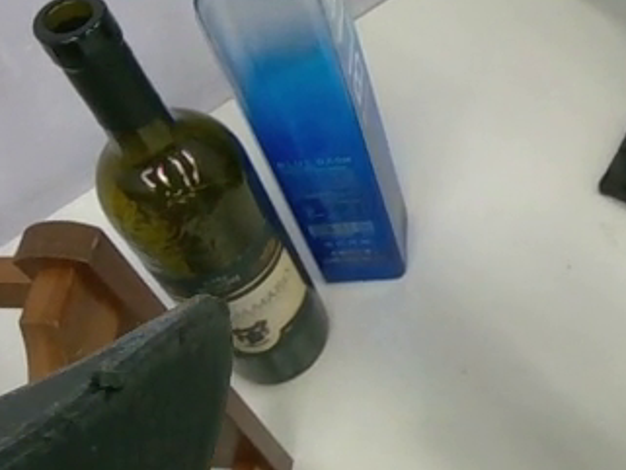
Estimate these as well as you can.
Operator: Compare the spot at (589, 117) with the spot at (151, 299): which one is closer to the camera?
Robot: It's the spot at (151, 299).
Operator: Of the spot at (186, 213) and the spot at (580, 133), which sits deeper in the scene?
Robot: That would be the spot at (580, 133).
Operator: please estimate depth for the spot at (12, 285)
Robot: Somewhere near 34.2 centimeters.
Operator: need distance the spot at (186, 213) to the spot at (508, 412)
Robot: approx 23.7 centimeters
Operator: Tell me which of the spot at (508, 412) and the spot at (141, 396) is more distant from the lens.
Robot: The spot at (508, 412), by depth.
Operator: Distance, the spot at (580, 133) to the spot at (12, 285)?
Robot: About 42.7 centimeters apart.
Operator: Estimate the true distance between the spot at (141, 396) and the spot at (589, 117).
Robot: ~56.9 centimeters
